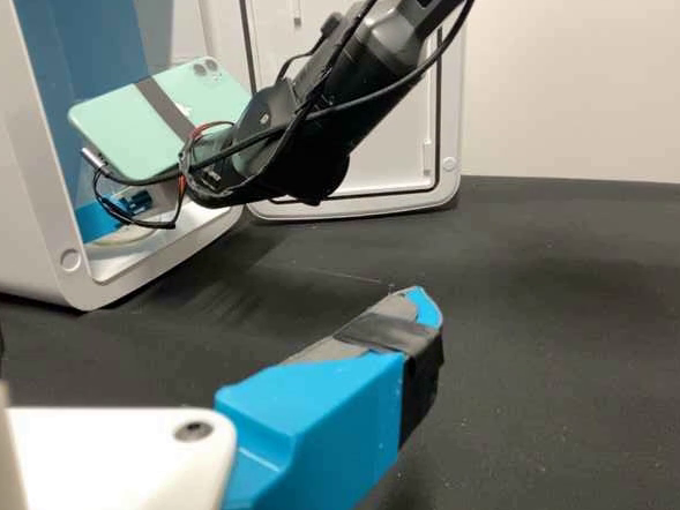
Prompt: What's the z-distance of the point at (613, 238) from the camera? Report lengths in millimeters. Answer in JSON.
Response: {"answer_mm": 539}

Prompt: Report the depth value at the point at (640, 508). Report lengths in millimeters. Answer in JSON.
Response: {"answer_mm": 252}

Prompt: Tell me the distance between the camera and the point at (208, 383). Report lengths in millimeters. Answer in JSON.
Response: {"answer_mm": 360}

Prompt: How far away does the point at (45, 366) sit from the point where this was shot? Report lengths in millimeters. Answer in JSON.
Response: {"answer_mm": 391}

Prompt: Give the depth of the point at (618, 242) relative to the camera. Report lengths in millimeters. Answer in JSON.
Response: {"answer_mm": 529}

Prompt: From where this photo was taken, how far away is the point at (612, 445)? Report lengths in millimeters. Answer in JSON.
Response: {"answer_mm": 288}

